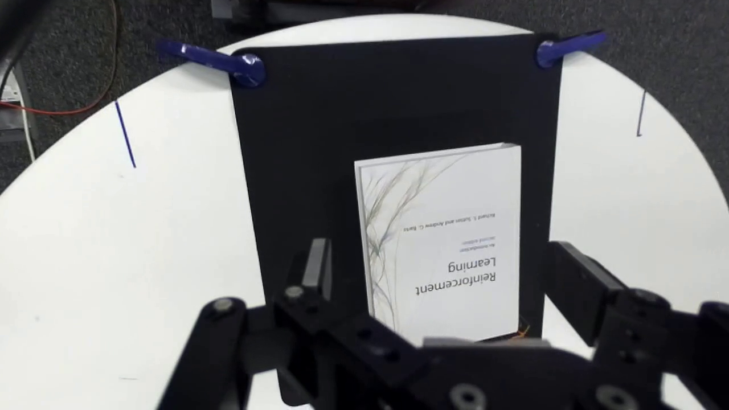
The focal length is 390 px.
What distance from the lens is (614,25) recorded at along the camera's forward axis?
4.145 feet

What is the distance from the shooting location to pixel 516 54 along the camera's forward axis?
0.440 metres

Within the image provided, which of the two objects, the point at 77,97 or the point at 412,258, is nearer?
the point at 412,258

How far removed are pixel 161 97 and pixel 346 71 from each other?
0.600 ft

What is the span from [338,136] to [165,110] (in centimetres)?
17.2

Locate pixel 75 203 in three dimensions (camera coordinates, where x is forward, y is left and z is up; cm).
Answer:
(38.3, 27.8, 0.1)

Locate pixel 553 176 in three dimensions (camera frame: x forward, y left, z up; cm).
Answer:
(49.4, -24.7, 3.5)

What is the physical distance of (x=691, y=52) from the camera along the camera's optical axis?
1353mm

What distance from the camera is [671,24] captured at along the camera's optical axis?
51.47 inches

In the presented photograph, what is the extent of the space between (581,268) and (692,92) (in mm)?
1742

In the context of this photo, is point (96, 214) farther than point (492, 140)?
No

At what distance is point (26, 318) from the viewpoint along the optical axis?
400mm

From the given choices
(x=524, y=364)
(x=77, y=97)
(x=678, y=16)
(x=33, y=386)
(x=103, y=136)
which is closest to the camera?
(x=524, y=364)

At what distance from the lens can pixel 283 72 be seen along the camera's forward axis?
39.1cm

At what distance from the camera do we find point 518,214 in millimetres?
450

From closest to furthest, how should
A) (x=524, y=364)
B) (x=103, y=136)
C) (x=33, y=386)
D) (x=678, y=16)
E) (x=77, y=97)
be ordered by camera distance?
(x=524, y=364)
(x=103, y=136)
(x=33, y=386)
(x=77, y=97)
(x=678, y=16)

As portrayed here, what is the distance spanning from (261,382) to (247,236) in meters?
0.192

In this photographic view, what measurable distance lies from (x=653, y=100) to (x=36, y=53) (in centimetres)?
129.4

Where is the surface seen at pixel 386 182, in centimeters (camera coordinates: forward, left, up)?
(40.4, -2.9, 2.3)

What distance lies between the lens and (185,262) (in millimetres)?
420

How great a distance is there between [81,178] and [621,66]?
1.543 m

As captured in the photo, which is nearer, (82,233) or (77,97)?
(82,233)

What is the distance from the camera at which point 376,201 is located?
0.406m
